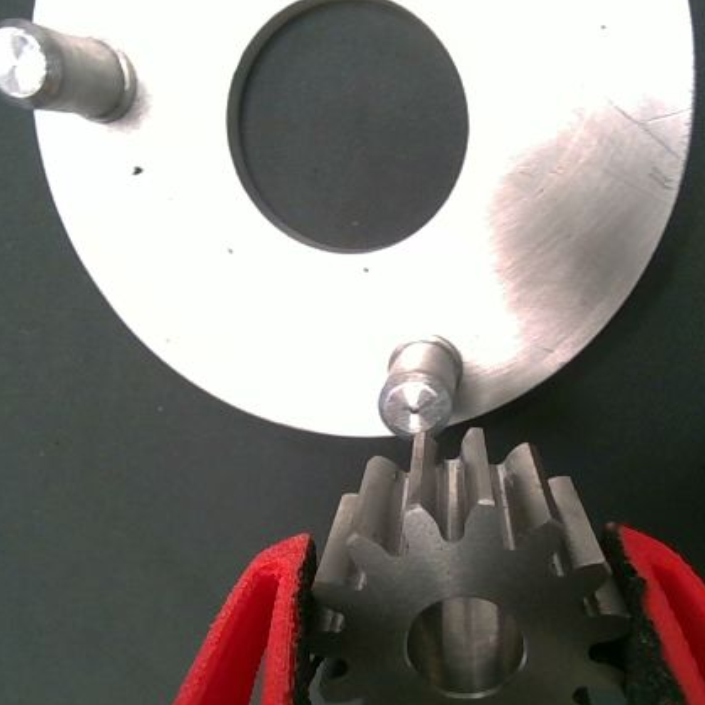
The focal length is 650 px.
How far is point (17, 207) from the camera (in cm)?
15.1
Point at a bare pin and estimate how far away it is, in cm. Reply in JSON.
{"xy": [418, 386], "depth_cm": 12.2}
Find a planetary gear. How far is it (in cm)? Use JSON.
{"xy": [466, 633], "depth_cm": 9.3}
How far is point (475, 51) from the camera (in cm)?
12.4
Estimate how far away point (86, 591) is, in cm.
18.6
